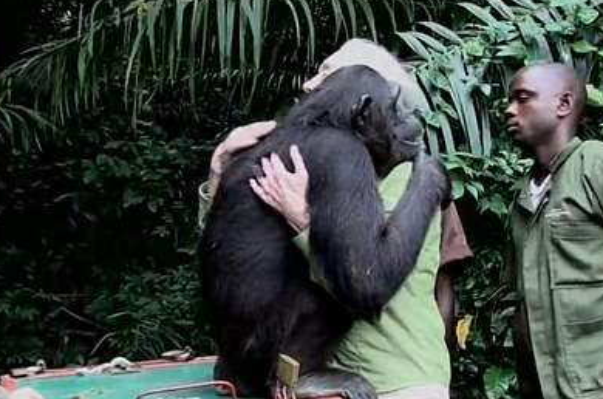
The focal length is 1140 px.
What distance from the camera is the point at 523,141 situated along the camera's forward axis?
2.96 m

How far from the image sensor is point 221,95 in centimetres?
645

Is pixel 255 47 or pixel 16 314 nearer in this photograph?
pixel 255 47

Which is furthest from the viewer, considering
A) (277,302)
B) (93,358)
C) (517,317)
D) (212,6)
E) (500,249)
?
(93,358)

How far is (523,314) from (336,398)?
0.94 metres

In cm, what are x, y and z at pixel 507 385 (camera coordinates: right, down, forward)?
(72, 65, 395)

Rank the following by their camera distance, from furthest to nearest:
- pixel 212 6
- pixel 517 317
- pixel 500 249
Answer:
pixel 212 6, pixel 500 249, pixel 517 317

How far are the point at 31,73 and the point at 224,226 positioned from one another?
3182 millimetres

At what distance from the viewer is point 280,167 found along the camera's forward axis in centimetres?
256

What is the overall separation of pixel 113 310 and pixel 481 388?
7.82 ft

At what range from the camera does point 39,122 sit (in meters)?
5.63

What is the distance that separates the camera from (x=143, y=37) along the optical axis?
198 inches

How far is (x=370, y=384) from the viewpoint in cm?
241

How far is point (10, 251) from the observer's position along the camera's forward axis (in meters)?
6.27

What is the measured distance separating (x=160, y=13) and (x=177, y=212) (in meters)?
1.48

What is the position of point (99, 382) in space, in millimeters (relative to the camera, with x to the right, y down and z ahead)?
(-450, 409, 2567)

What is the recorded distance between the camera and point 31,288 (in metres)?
6.12

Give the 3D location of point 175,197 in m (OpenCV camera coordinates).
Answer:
(-0.68, -0.01, 6.24)

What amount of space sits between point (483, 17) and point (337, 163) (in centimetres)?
176

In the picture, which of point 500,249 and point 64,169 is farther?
point 64,169

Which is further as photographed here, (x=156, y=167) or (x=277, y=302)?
(x=156, y=167)

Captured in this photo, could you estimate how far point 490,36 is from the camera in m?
3.99

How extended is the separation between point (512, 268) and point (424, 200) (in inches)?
27.0
